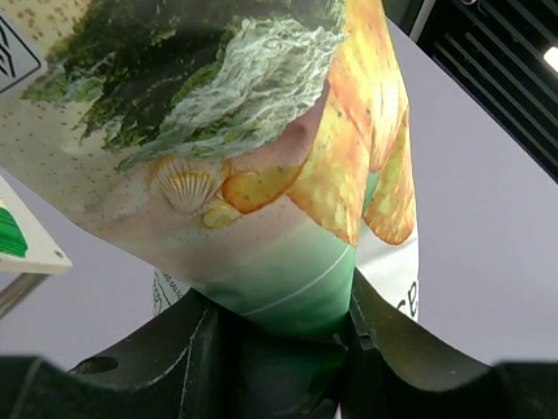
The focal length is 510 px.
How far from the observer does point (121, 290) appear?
781mm

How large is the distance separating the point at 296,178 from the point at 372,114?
0.097ft

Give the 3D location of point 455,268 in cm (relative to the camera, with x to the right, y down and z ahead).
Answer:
(26.0, 8.6, 73.8)

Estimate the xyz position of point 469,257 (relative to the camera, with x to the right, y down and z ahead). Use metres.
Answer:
(0.282, 0.071, 0.740)

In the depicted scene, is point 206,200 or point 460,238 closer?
point 206,200

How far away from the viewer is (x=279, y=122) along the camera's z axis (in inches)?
3.66

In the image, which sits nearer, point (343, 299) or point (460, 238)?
point (343, 299)

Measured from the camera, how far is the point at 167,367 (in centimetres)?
7.5

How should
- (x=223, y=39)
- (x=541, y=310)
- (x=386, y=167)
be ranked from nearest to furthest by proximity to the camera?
(x=223, y=39) → (x=386, y=167) → (x=541, y=310)

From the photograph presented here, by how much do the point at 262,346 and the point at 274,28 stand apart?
66 mm

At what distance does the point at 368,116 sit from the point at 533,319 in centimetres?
72.8

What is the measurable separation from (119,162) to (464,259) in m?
0.72

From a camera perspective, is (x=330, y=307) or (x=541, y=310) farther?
(x=541, y=310)

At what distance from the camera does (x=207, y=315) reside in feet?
0.33

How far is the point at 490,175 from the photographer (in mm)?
762

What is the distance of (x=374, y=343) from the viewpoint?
0.283ft

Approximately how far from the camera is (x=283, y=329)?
0.354ft

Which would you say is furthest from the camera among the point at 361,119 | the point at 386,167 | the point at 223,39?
the point at 386,167

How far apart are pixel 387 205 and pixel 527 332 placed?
0.69 meters

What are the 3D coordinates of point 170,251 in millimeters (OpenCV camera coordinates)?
(-21, 8, 99)

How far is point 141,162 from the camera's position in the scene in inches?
3.52

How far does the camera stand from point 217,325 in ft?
0.31
